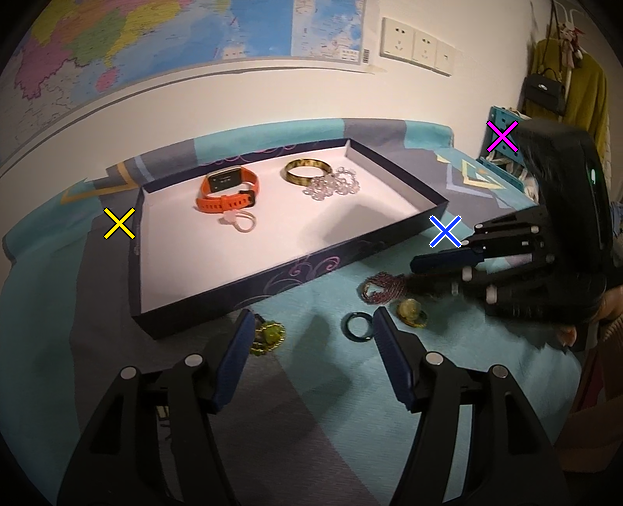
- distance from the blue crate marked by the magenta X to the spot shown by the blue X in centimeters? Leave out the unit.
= 75.2
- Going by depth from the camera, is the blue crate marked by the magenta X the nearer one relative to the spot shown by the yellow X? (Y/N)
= N
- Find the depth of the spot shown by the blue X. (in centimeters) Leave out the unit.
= 23.7
